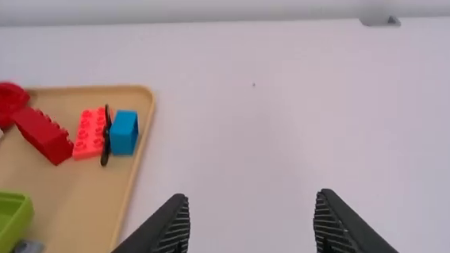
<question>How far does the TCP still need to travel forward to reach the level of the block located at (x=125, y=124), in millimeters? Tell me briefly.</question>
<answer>Something like 183 mm.</answer>
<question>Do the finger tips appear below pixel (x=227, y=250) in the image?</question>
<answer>No.</answer>
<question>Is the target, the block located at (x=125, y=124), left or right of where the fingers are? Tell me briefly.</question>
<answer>left</answer>
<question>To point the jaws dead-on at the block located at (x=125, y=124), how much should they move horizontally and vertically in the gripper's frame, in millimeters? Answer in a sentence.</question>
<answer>It's 120 mm to the left and 82 mm down in the gripper's frame.</answer>
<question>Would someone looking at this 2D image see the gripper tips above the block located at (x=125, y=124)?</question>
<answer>No.</answer>
